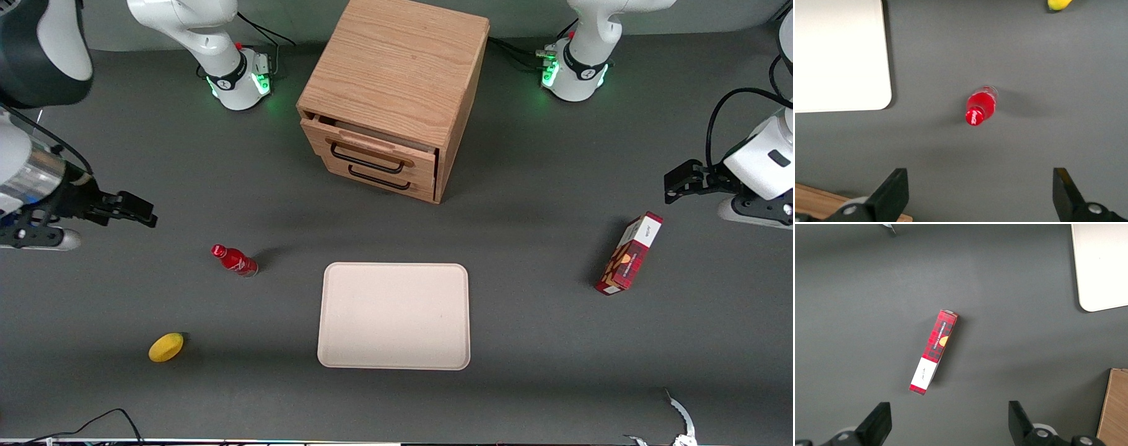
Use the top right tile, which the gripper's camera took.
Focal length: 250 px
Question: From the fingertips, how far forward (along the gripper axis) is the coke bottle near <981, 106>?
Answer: 24.4cm

